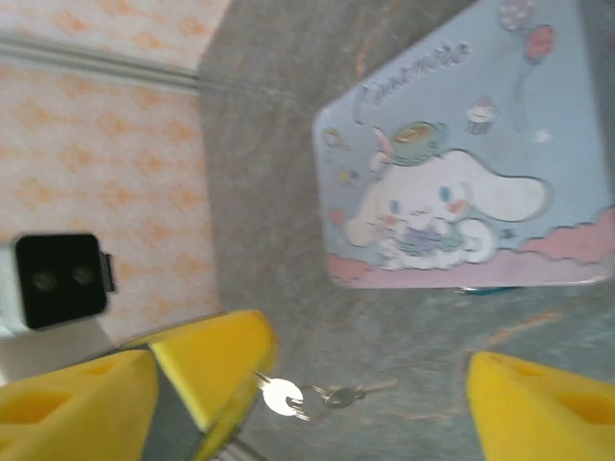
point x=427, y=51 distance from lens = 19.3 centimeters
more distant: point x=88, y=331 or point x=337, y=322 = Point x=337, y=322
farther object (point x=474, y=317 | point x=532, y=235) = Point x=474, y=317
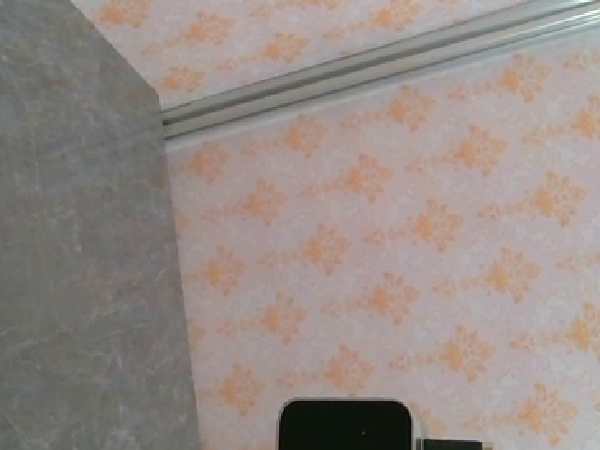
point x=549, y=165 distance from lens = 71.9 centimeters
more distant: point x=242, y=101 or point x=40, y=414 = Point x=242, y=101
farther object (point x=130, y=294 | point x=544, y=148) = Point x=544, y=148
